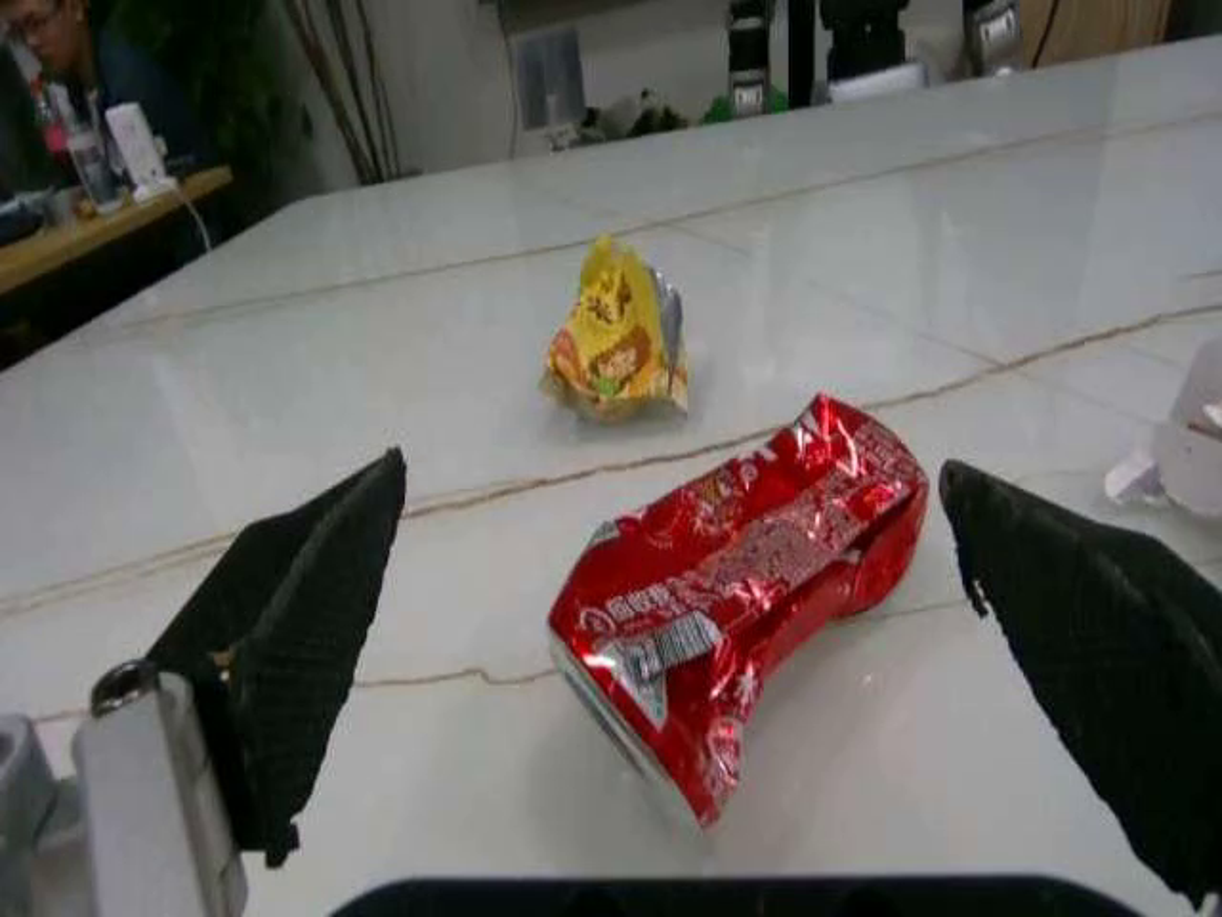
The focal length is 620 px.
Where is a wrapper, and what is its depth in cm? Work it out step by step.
Pixel: (615, 339)
Endpoints: (560, 328), (680, 328)
Apparent span = 680 - 560 = 120 px
True span ≈ 6.3 cm
Distance from the camera = focal length * true span / apparent span = 620 * 6.3 / 120 = 32.5 cm
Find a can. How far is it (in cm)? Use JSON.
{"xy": [755, 583], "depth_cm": 16.6}
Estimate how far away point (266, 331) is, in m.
0.54
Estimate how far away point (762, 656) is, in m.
0.16
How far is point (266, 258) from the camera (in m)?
0.73
